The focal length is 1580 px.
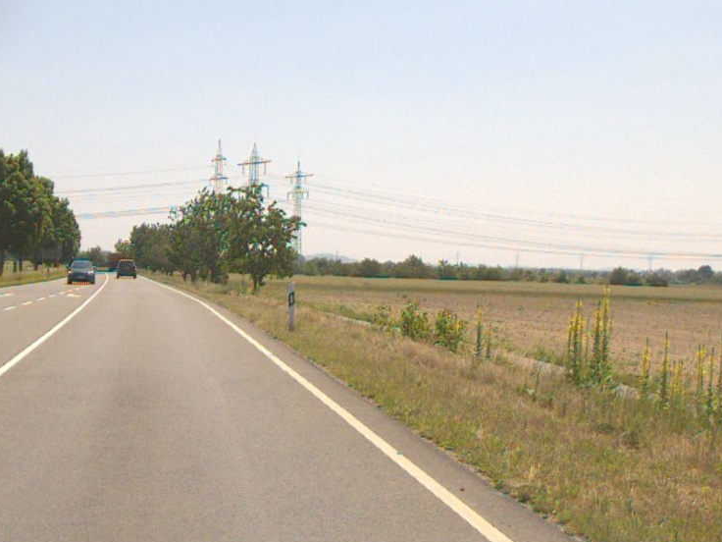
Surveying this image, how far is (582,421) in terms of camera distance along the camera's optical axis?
15.6 meters

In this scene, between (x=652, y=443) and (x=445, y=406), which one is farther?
(x=445, y=406)

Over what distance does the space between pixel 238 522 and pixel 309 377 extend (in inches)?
443

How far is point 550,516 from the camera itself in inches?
383

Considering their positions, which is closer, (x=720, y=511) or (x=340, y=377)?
(x=720, y=511)

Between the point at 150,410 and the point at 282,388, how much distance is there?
10.5ft

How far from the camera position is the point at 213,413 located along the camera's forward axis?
15.7 metres

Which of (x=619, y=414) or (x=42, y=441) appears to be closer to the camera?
(x=42, y=441)

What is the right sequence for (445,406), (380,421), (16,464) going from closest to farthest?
(16,464), (380,421), (445,406)

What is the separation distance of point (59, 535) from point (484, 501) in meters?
2.94

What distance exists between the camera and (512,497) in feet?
34.1

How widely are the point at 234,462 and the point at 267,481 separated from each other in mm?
1019

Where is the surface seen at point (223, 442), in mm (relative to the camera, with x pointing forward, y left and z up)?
(13178, 1151, -1365)

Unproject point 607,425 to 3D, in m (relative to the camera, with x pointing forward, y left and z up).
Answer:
(15.38, -2.33, -1.40)

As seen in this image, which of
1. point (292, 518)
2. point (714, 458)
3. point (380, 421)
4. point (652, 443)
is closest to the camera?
point (292, 518)

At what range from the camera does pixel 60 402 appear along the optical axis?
55.4ft

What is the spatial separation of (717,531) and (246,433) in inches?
221

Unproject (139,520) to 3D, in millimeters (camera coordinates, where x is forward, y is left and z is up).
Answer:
(9225, 1297, -1395)

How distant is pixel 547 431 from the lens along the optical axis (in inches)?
563

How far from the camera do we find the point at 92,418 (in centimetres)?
1508

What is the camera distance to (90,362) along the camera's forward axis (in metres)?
23.1

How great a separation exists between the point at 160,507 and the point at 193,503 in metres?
0.22

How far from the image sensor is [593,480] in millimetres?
10933
